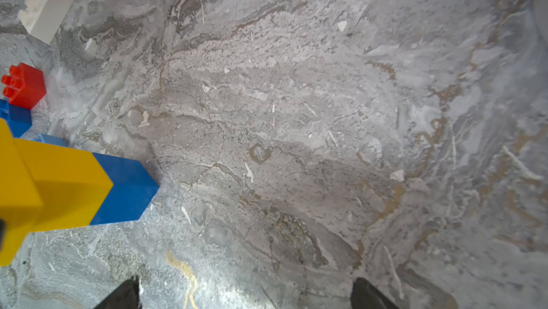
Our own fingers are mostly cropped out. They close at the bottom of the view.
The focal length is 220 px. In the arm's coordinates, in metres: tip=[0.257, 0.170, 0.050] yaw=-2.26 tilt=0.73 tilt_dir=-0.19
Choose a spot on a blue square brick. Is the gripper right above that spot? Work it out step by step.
Blue square brick: at (135, 188)
Where the gripper would land: (274, 268)
Offset right in the image: about -0.091 m
Offset up in the image: about 0.044 m
Image right, in the arm's axes = (cos(yaw), sin(yaw)) = (cos(-2.26), sin(-2.26)) = (-0.636, -0.772)
Image up, in the arm's axes = (-sin(yaw), cos(yaw)) = (0.772, -0.636)
Move = offset right * image right + offset up * image up = -0.091 * (-0.636, -0.772) + 0.044 * (0.772, -0.636) = (0.092, 0.042) m
Goal = tip + move = (0.257, 0.170) + (0.092, 0.042) = (0.349, 0.212) m
Distance to move = sqrt(0.092^2 + 0.042^2) = 0.101 m
Lined up (within 0.02 m)? 0.101 >= 0.02, so no
